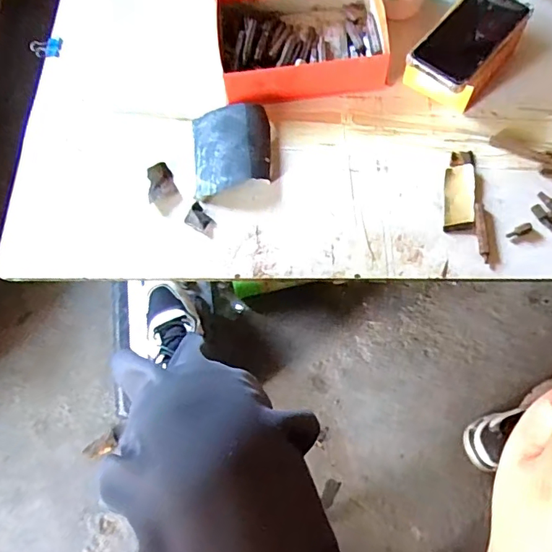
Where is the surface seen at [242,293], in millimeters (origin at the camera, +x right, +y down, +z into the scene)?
(-66, 35, 965)

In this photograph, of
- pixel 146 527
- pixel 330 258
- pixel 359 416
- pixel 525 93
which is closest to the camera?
pixel 146 527

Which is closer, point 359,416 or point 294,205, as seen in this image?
point 294,205

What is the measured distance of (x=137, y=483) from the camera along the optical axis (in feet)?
0.915

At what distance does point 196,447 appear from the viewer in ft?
0.942

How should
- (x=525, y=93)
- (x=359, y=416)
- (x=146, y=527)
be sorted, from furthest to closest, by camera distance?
(x=359, y=416) → (x=525, y=93) → (x=146, y=527)

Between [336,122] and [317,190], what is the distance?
10.0cm

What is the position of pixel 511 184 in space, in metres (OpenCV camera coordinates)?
(0.267, -0.104, 0.559)

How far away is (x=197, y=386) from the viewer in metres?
0.318

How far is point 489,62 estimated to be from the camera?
0.575 metres

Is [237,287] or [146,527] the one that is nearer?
[146,527]

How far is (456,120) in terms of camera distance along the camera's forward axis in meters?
0.597

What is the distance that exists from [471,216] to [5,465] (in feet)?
3.092

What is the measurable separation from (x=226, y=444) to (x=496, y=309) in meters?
0.794

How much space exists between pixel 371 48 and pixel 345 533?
76.1 cm

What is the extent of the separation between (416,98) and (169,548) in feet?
1.823

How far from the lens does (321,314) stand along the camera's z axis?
98.7 cm

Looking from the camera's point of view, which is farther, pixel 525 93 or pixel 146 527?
pixel 525 93

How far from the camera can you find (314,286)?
0.995 m

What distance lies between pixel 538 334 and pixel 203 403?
837mm

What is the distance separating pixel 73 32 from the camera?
671 millimetres

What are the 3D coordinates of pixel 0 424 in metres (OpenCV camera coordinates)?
(-0.528, 0.284, 0.942)

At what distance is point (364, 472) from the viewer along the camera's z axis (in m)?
0.859
